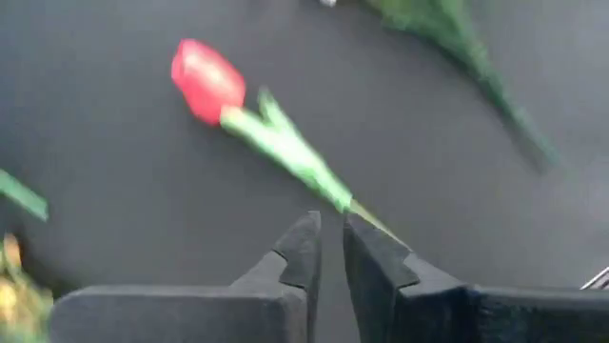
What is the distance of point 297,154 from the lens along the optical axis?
0.718 ft

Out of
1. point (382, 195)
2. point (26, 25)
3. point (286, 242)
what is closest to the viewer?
point (286, 242)

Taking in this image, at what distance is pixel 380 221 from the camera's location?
0.256 meters

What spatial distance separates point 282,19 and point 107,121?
0.134 metres

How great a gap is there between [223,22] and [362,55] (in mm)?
103

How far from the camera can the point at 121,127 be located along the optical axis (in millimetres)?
197

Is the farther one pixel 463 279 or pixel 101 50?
pixel 463 279

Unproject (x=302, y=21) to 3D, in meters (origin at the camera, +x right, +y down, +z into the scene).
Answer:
(-0.003, -0.109, 0.218)

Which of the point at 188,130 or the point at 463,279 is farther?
the point at 463,279

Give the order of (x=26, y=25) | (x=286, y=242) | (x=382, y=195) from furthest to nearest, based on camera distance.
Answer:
(x=382, y=195) > (x=26, y=25) > (x=286, y=242)

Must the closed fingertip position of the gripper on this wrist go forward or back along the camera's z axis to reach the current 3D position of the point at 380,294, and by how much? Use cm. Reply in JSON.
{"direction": "back", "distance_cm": 4.3}

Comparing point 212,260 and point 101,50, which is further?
point 212,260

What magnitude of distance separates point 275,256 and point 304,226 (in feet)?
0.064

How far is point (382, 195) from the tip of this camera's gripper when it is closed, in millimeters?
153

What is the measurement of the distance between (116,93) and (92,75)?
0.016 metres

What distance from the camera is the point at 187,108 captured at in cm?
20.6

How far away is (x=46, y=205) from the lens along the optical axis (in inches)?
7.51

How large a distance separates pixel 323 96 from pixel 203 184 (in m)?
0.107

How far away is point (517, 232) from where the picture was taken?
29.7cm

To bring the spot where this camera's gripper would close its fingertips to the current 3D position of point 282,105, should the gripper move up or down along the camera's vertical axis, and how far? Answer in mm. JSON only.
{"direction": "up", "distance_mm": 69}

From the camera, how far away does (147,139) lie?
0.202 metres

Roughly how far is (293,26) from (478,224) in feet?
0.771

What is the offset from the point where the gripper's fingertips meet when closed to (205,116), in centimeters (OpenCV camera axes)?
(-7.6, -5.6, 9.0)

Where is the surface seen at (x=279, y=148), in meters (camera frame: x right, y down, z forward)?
(-0.019, -0.018, 0.215)

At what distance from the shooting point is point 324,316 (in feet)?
0.830

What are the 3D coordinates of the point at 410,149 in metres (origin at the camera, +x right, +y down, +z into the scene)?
(0.086, -0.021, 0.255)

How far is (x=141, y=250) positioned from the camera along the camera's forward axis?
20.9cm
